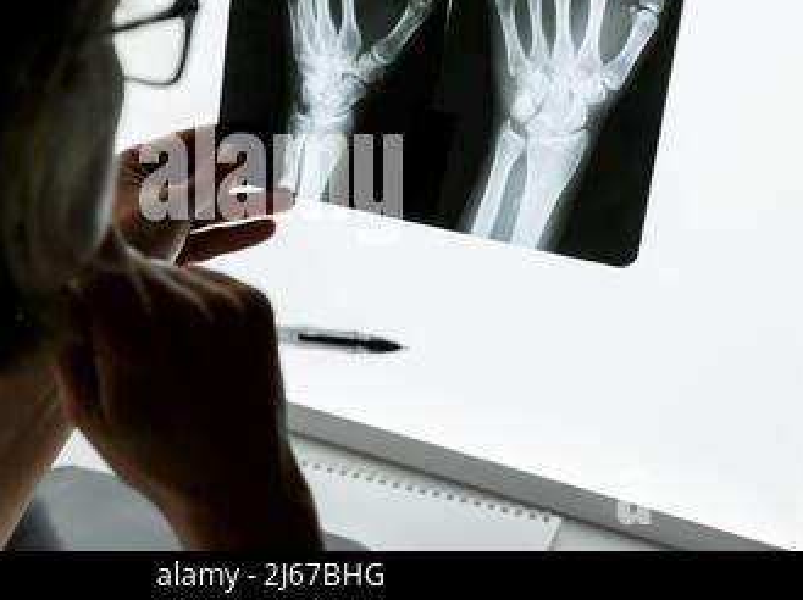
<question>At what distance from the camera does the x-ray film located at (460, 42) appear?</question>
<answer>1.45 m</answer>
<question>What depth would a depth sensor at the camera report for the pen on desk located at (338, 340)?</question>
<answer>1.56 m</answer>
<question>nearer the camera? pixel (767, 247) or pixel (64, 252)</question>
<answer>pixel (64, 252)</answer>
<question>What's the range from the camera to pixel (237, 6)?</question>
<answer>1.54 m</answer>
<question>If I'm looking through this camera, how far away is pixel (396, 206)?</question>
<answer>1.51 m</answer>
